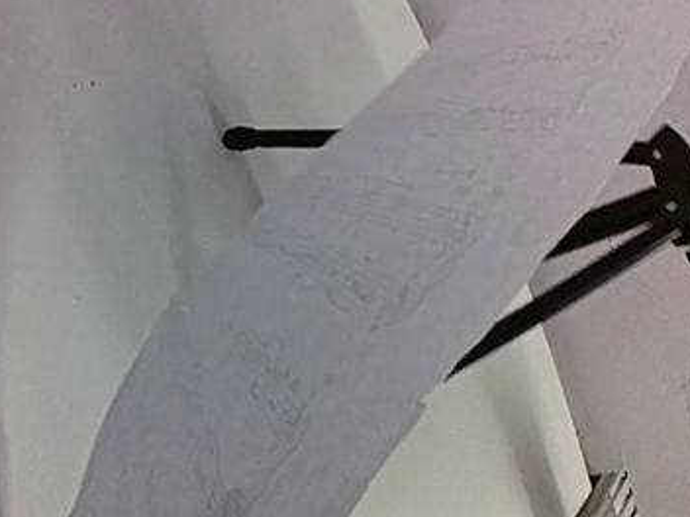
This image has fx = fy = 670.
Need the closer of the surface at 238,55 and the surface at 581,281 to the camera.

surface at 581,281

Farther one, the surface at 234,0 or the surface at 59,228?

surface at 234,0

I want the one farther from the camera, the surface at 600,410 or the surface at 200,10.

surface at 600,410

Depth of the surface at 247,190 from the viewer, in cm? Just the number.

49.7

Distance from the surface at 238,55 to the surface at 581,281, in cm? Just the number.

35.4

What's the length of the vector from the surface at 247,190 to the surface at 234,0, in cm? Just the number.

19.5

